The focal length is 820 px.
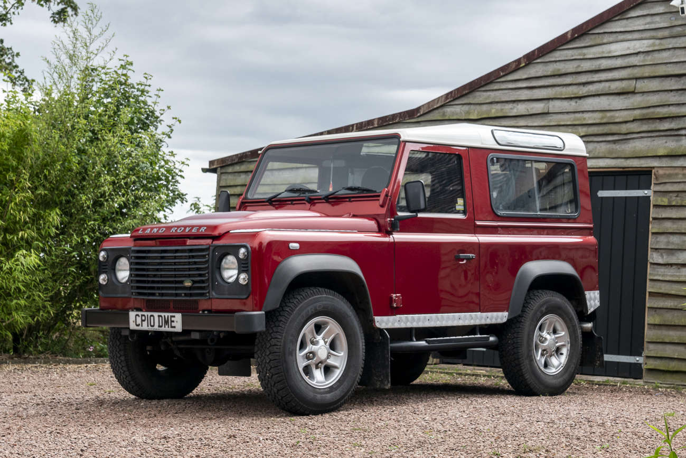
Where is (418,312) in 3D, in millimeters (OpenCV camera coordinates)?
(605, 669, 6582)

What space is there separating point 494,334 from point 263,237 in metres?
2.90

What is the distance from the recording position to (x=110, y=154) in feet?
38.6

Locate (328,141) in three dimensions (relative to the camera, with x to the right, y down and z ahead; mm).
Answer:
(-124, -757, 7133)

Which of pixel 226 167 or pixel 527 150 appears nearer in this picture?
pixel 527 150

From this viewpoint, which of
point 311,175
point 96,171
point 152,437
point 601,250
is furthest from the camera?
point 96,171

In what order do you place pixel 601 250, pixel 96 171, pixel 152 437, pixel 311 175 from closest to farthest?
pixel 152 437
pixel 311 175
pixel 601 250
pixel 96 171

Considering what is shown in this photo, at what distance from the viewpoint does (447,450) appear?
4.76m

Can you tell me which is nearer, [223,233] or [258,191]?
[223,233]

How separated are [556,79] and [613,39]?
2.62 ft

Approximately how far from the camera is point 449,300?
22.4 feet

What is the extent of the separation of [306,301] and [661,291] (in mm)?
4841

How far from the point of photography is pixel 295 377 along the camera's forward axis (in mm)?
5664

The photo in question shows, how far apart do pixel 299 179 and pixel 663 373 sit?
4.64 meters

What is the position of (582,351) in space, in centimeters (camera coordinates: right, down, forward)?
(239, 122, 817)

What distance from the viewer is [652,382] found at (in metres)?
8.90

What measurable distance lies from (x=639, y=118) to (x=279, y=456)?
649cm

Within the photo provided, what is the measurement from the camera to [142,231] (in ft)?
20.4

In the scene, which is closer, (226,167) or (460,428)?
(460,428)

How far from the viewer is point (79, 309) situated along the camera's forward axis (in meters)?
11.4

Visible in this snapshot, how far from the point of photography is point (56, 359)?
1063cm

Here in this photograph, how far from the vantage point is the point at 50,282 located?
10414mm

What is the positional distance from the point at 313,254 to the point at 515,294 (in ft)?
7.55
